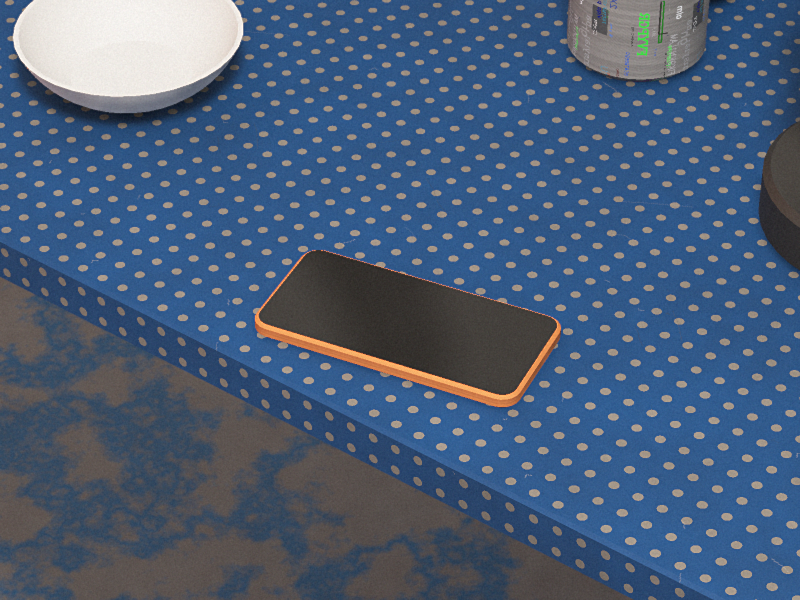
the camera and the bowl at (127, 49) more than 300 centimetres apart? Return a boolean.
false

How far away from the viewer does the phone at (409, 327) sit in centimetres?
146 centimetres

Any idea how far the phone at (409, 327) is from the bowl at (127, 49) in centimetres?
31 centimetres

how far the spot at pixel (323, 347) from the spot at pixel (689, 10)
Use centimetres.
33 centimetres

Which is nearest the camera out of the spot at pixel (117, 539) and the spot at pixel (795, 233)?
the spot at pixel (795, 233)

